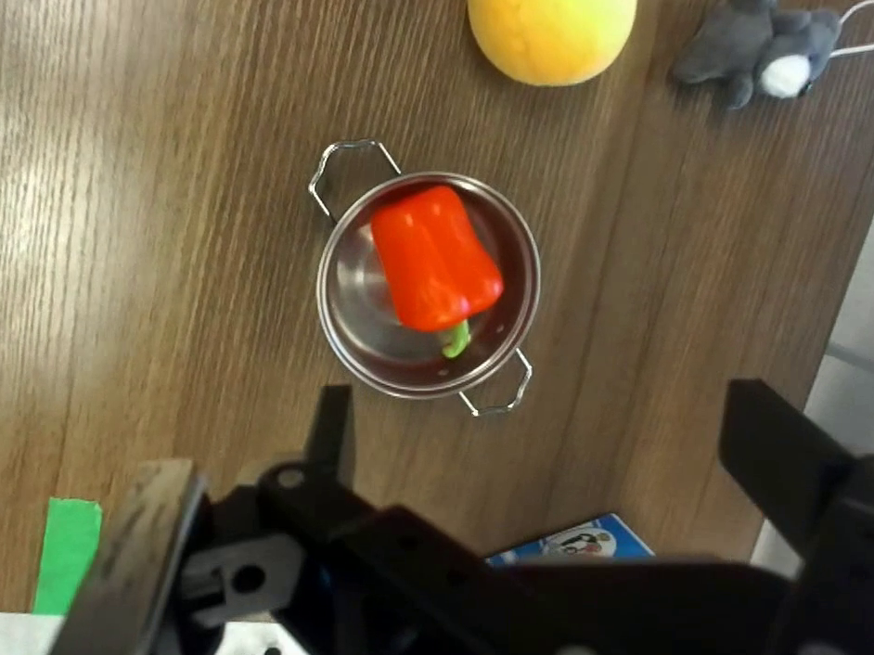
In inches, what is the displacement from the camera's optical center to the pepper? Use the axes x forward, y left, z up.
[11.0, -0.3, 1.0]
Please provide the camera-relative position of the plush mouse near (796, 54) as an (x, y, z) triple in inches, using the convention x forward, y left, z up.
[10.8, -5.9, 4.5]
